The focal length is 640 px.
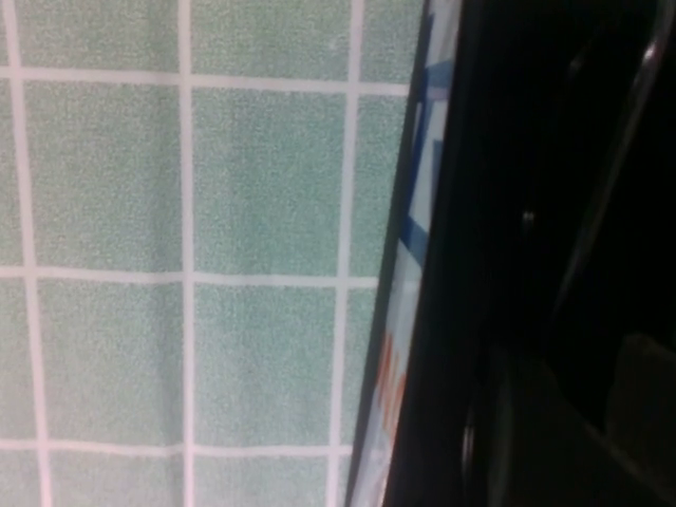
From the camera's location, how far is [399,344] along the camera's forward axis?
159 mm

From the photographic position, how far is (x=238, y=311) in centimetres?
16.9

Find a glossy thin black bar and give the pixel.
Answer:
[624,148]

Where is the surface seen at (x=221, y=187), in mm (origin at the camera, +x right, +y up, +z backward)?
(-29, 20, -162)

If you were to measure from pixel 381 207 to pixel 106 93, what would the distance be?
73mm

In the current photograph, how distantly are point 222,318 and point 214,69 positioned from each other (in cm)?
6.3

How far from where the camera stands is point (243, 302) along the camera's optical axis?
0.553ft

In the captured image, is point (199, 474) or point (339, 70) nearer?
point (339, 70)

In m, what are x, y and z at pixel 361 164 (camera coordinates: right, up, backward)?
(0.007, 0.026, -0.163)

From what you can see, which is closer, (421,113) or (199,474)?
(421,113)

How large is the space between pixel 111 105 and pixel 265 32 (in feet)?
0.135

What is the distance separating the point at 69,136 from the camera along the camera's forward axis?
0.517 feet

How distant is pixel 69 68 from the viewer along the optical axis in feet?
0.505

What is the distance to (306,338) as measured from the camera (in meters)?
0.171

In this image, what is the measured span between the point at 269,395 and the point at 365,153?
70 millimetres

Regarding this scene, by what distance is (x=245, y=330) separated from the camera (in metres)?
0.170

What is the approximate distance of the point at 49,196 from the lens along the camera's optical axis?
160mm
